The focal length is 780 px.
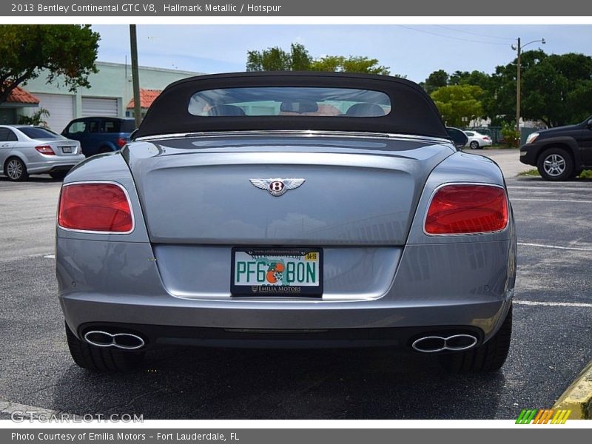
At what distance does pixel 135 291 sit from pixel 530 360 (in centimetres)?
219

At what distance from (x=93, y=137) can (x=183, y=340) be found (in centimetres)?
2170

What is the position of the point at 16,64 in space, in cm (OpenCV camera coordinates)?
(-1000, -565, 2792)

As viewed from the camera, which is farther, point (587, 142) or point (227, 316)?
point (587, 142)

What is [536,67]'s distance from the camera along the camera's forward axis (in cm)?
7206

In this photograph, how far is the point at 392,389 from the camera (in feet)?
12.1

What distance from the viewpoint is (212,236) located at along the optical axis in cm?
311

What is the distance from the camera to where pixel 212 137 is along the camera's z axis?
3.75m

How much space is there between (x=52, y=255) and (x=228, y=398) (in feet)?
15.5

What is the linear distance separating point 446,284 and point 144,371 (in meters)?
1.68

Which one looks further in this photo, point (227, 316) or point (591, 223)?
point (591, 223)

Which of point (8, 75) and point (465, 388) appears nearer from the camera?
point (465, 388)

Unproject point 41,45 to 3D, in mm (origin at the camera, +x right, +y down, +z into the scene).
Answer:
(-9295, -6435, 28453)

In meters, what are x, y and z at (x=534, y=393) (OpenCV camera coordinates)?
(1.11, 0.80, 3.62)

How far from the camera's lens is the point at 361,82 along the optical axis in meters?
4.45

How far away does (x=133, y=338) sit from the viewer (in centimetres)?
326

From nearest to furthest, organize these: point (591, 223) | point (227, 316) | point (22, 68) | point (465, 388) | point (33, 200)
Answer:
1. point (227, 316)
2. point (465, 388)
3. point (591, 223)
4. point (33, 200)
5. point (22, 68)

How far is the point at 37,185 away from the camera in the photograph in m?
19.0

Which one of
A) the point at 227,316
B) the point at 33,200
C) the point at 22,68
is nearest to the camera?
the point at 227,316

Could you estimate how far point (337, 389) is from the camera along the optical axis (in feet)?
12.1

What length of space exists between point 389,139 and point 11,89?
28.3 meters

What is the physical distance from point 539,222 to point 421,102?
6.72m

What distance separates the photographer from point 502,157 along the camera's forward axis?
119 ft
